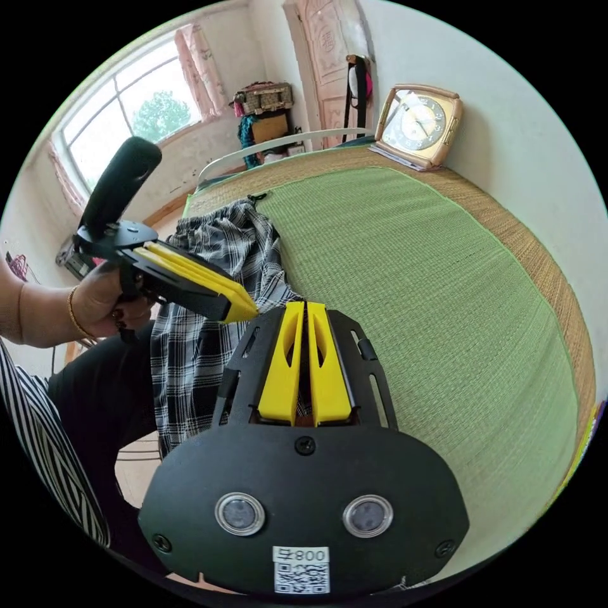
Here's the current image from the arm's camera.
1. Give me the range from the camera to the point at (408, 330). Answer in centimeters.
18.3 centimeters
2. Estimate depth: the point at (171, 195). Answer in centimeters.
178.7 centimeters
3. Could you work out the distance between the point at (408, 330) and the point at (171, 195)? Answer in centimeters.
302.4 centimeters
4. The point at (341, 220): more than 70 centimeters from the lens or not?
nope
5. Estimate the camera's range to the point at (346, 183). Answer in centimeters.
37.1 centimeters
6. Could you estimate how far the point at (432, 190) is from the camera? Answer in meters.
0.323 meters
